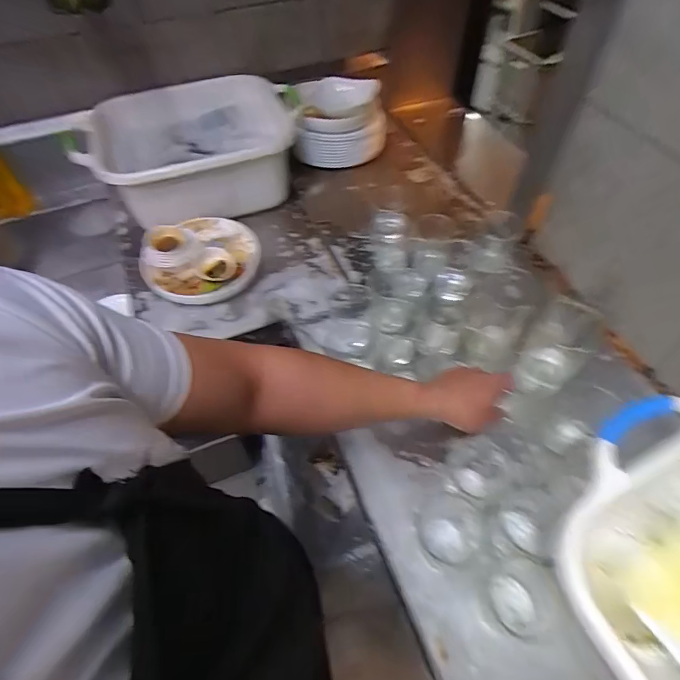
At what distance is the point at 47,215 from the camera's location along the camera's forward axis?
1.050 metres

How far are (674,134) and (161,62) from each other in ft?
3.128

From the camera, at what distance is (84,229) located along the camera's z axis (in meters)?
1.080

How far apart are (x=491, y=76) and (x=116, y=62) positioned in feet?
6.996

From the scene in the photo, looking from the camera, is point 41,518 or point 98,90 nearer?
point 41,518

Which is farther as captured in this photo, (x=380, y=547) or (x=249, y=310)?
(x=249, y=310)

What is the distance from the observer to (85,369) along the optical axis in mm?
245

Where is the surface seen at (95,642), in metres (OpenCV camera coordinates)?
(-0.105, 0.130, 0.186)

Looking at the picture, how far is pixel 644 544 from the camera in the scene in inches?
18.03

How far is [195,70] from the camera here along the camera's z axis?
961 millimetres

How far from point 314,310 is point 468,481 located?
41.1 cm

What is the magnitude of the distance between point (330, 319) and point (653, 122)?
1.832 ft

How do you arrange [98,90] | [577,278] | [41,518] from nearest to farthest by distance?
1. [41,518]
2. [577,278]
3. [98,90]

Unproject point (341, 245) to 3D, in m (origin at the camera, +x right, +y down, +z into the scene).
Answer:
(0.003, -0.199, 0.913)

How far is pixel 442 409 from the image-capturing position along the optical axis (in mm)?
526

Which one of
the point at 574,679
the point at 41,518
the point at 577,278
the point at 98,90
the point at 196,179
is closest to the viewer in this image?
the point at 41,518

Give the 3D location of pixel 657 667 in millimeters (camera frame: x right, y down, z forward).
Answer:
(291, 299, 396)

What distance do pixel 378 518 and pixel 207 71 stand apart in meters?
0.997

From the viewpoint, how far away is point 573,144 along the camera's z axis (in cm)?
72.9

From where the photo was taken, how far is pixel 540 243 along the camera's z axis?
0.828m

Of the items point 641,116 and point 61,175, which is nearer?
point 641,116

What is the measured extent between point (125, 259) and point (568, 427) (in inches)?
35.55

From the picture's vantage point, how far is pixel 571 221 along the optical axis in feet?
2.494
